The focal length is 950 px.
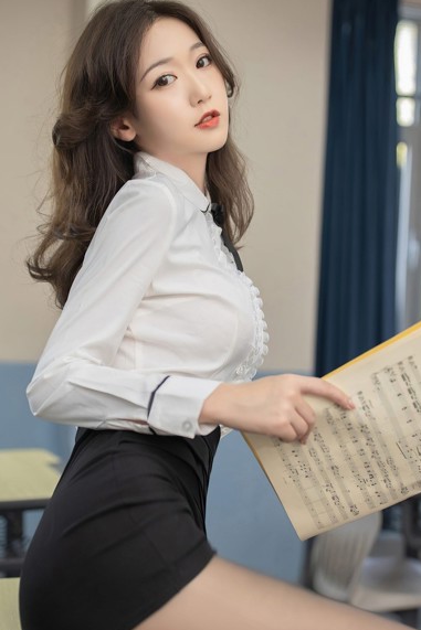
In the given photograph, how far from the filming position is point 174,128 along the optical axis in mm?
1350

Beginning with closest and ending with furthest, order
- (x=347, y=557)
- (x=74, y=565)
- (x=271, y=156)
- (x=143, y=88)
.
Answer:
(x=74, y=565) < (x=143, y=88) < (x=347, y=557) < (x=271, y=156)

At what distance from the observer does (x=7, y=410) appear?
13.4 ft

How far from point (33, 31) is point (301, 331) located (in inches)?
69.3

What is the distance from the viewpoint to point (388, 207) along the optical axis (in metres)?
4.62

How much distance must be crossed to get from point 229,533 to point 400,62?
8.38 feet

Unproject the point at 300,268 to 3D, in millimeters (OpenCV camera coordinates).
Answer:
(401, -208, 4245)

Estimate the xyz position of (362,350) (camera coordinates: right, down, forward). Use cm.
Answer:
(73, 17, 454)

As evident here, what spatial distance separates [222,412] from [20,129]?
3.25 meters

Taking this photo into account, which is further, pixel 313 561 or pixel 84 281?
pixel 313 561

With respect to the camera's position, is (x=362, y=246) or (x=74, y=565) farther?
(x=362, y=246)

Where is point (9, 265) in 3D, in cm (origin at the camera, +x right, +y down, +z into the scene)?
(-87, -22, 411)

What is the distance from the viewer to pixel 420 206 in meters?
4.95

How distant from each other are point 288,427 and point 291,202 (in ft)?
10.5

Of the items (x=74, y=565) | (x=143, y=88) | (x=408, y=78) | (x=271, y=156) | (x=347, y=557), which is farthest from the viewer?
(x=408, y=78)

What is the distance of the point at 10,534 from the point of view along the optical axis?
2.50 metres

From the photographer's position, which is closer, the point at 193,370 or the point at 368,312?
the point at 193,370

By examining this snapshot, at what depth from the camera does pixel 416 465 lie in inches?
45.6

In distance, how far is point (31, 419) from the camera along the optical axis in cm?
414

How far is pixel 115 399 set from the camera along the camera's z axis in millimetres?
1092

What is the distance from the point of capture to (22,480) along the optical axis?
2.57 meters

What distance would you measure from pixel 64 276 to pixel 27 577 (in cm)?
49

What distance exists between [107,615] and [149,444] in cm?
21
